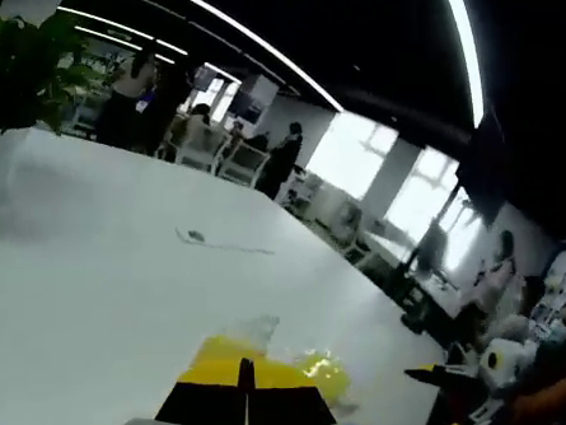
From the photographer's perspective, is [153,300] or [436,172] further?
[436,172]

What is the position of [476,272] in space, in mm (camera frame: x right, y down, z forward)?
(3315, 920, 3606)

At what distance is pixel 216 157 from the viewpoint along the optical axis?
2823 millimetres

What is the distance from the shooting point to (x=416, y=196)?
15.239ft

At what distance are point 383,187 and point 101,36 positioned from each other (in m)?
6.88

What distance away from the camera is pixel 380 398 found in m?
0.36

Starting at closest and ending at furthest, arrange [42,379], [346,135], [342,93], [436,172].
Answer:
1. [42,379]
2. [436,172]
3. [342,93]
4. [346,135]

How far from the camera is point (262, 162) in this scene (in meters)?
3.37

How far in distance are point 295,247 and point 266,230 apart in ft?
0.36

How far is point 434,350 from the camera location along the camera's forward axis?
0.69 m

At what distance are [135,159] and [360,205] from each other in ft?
16.10

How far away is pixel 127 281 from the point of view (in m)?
0.32

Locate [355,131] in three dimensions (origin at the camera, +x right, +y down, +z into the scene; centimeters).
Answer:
(163.1, -178.5, 564.1)

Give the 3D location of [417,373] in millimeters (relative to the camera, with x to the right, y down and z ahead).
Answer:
(218, 239, 323)

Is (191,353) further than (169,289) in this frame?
No

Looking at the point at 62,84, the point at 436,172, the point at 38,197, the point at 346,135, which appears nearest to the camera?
the point at 62,84

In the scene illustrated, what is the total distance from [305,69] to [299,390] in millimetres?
5450

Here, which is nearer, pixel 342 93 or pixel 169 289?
pixel 169 289

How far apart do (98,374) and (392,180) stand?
17.769ft

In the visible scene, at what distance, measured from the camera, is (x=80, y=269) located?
28.3cm

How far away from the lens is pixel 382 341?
1.874 ft

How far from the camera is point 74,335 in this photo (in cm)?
19.5

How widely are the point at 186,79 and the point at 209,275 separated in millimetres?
2484
